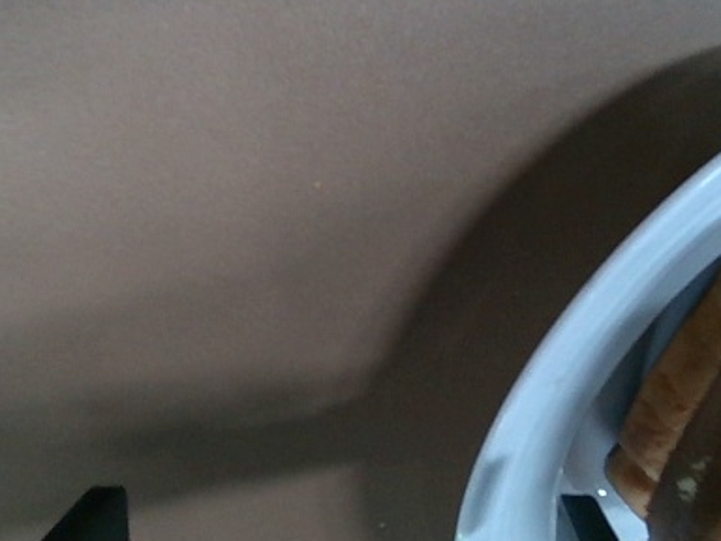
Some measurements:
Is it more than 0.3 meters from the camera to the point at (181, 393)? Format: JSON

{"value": false}

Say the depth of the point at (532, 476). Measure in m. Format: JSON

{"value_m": 0.170}

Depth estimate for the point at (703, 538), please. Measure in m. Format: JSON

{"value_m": 0.141}

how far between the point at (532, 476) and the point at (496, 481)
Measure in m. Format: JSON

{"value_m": 0.013}

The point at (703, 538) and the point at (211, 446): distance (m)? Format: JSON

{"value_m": 0.107}

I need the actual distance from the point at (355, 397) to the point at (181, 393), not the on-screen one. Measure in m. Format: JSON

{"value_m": 0.042}

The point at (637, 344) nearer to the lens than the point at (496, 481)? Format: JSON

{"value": false}

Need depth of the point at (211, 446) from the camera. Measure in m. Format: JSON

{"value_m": 0.172}

